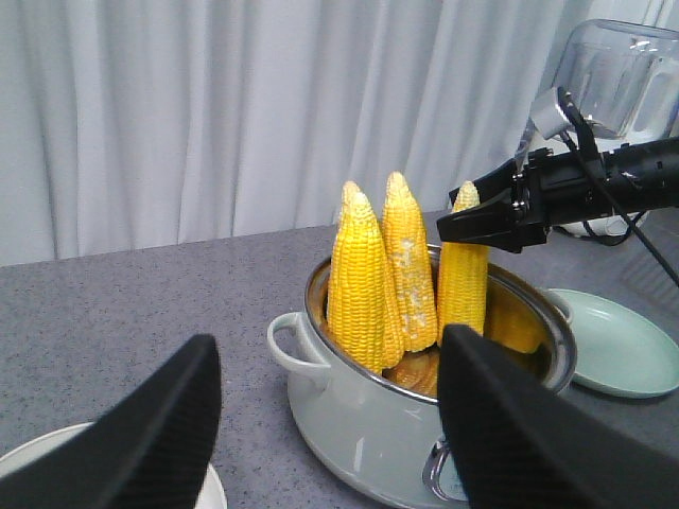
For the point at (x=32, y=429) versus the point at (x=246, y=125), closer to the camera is the point at (x=32, y=429).
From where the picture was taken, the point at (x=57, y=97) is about 24.6 inches away.
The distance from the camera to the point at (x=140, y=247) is 30.0 inches.
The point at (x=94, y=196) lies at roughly 26.8 inches from the camera.
